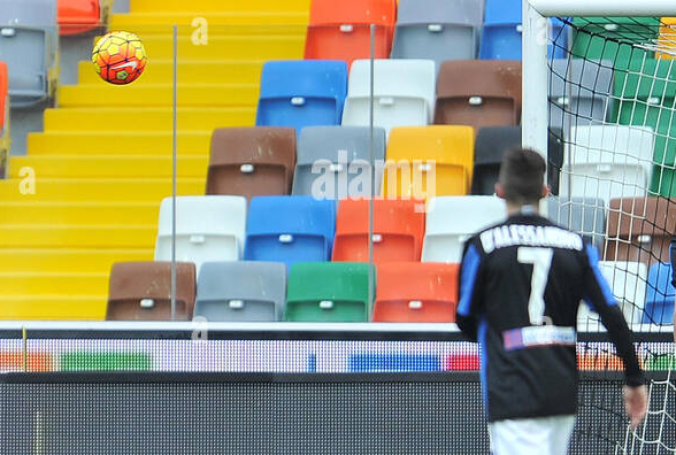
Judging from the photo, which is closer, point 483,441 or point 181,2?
point 483,441

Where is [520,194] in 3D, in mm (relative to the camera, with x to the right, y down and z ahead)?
(595, -107, 5900)

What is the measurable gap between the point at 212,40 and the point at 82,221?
4.05 ft

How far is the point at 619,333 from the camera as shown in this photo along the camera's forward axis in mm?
5993

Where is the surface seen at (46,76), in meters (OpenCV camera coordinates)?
(-1.75, -0.91, 10.90)

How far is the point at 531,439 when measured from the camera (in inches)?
230

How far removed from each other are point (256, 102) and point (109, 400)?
2.51 metres

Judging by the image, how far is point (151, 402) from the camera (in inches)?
356

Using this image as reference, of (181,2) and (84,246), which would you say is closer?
(84,246)

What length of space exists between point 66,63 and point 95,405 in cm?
256

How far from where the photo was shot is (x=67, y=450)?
9.02m

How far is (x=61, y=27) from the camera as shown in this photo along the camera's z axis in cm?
1083

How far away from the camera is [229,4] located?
13237 mm

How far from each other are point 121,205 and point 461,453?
249cm

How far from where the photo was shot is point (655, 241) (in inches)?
385

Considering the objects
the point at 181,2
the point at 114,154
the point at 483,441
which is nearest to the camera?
the point at 483,441

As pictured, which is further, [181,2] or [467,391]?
[181,2]

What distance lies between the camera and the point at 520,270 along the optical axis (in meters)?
5.89

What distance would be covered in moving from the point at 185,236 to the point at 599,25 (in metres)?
2.54

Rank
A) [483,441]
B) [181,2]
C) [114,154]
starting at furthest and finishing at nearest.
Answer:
[181,2]
[114,154]
[483,441]

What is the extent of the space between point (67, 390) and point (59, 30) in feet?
8.80

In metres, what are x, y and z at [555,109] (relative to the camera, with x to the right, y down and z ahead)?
(1.19, -0.64, 9.86)

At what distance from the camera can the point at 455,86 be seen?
11.0 metres
